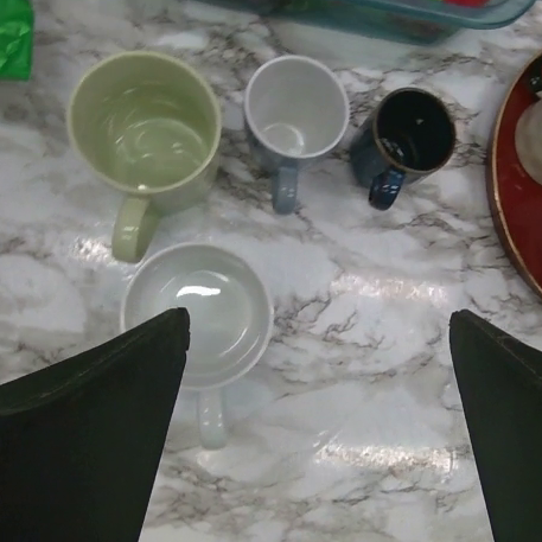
Question: Say right or left: where are the gripper jaws relative to the white mug seen at 201,278 in the photo?
Answer: right

Question: Holding the gripper in place, does the dark blue mug seen at 403,141 have to shift left to align with it horizontally? Answer yes or no.
Answer: yes

Question: Up or down in the image: which way must the dark blue mug seen at 403,141 move to reach the white mug seen at 201,278?
Answer: down

